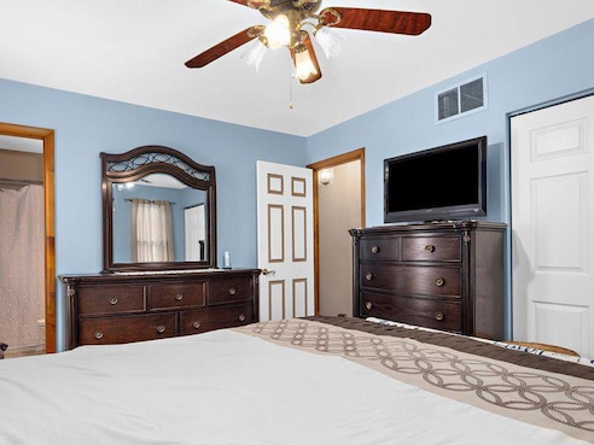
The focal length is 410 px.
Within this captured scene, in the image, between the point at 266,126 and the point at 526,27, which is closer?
the point at 526,27

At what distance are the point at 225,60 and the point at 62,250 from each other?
6.66ft

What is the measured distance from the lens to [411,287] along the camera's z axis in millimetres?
3002

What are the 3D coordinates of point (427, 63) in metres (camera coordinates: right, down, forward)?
(0.94, -1.15, 3.12)

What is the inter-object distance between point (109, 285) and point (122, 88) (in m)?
1.63

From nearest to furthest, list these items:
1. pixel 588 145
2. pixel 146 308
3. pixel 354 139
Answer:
pixel 588 145, pixel 146 308, pixel 354 139

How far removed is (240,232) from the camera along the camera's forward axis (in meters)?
4.34

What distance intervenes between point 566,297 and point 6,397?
3.00m

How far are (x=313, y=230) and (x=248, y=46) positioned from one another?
2363 millimetres

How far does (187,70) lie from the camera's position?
313 centimetres

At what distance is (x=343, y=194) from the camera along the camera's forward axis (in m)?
5.56

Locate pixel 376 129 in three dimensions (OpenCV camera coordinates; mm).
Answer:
(742, -876, 4041)

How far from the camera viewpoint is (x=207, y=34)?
2605mm

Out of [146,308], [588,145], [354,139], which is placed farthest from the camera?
[354,139]

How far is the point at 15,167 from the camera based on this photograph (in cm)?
483

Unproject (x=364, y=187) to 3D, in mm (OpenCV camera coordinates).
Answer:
(650, -337, 4143)

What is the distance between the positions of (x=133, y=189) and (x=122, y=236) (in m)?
0.44

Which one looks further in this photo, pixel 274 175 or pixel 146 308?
pixel 274 175

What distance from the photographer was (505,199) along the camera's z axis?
304 cm

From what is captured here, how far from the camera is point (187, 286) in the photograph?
3470 millimetres

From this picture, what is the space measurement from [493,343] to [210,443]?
1323 mm

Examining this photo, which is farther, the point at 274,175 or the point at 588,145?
the point at 274,175

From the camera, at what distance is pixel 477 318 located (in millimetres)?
2707
